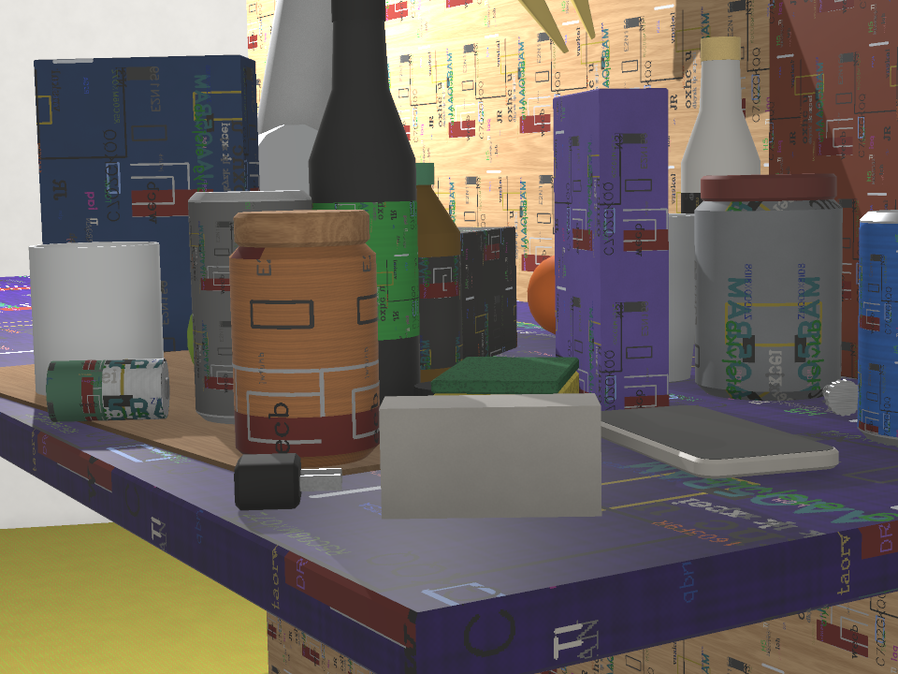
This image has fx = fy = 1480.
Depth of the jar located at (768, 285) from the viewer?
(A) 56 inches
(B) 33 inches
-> (B)
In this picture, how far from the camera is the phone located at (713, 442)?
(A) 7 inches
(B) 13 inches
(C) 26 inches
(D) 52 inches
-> (C)
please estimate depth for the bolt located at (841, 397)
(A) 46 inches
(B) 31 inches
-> (B)
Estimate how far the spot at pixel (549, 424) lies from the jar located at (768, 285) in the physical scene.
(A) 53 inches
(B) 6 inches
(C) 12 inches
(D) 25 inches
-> (C)
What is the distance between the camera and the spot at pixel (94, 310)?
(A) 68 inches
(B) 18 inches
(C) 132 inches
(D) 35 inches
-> (D)
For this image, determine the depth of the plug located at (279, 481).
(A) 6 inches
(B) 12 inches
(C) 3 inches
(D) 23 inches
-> (D)
